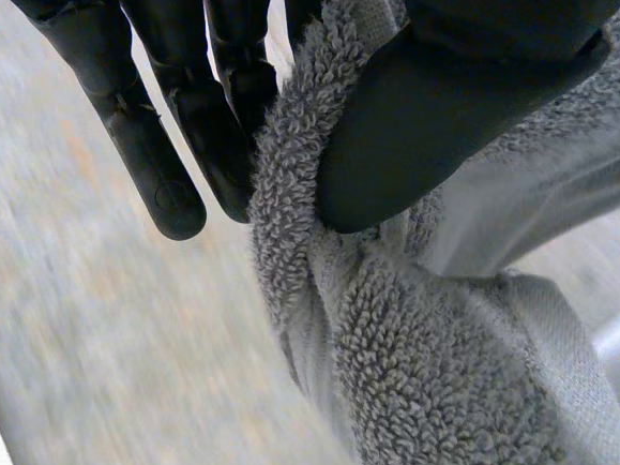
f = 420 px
In this picture, how far from the camera is the point at (x=23, y=270)?
[1] 35.3 cm [2] 53.9 cm
=> [2] 53.9 cm
What is the distance between the point at (x=44, y=228) and the point at (x=61, y=300), measured point to point?
[1] 10.1 cm [2] 3.0 cm [3] 18.5 cm [4] 5.5 cm
=> [1] 10.1 cm
Any idea how far the point at (x=211, y=456) is from the point at (x=93, y=156)?
[1] 43.1 cm [2] 21.9 cm
=> [1] 43.1 cm
Is the point at (x=44, y=228) out past 100 cm from the camera?
[1] No [2] Yes
=> [1] No
What is the distance between the camera and the point at (x=93, y=156)?
[1] 14.9 cm [2] 58.0 cm [3] 29.4 cm
=> [2] 58.0 cm
